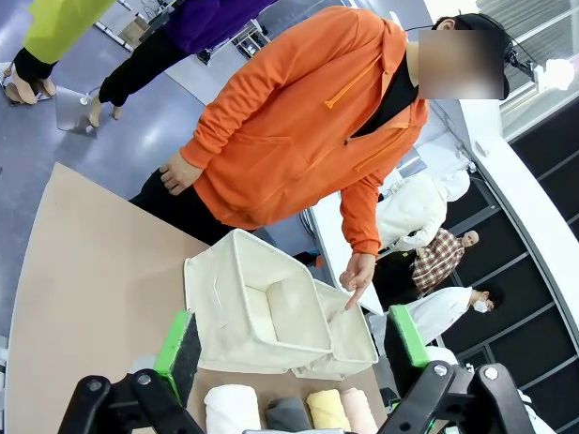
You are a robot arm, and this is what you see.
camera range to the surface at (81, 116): 1.63 metres
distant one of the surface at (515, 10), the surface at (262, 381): The surface at (515, 10)
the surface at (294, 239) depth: 2.89 metres
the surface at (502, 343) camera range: 3.38 metres
